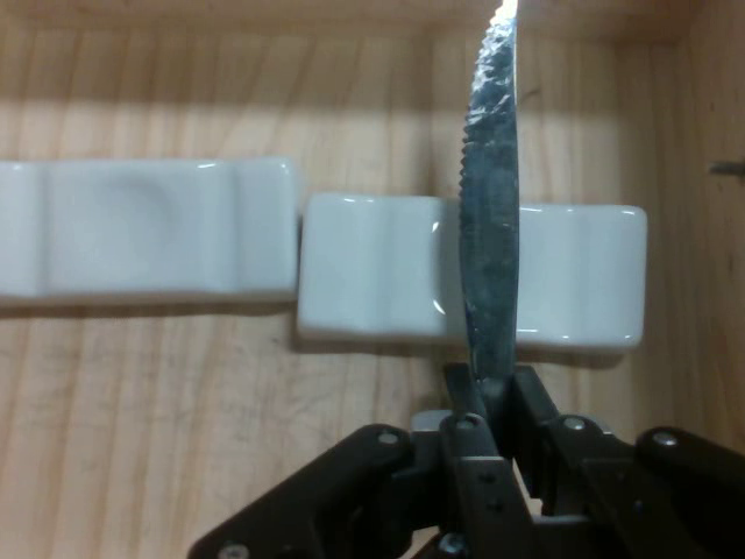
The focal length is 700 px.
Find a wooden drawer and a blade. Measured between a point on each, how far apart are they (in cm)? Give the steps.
Wooden drawer: at (148, 419), depth ≈ 21.9 cm
Blade: at (490, 185), depth ≈ 17.9 cm
Gap across the image ≈ 12.0 cm
Depth gap = 21.9 - 17.9 = 4.0 cm
Straight-line distance = √(gap across the image² + depth gap²) = √(12.0² + 4.0²) = 12.6 cm
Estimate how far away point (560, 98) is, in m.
0.245
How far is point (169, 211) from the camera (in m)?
0.217
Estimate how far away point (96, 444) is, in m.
0.218
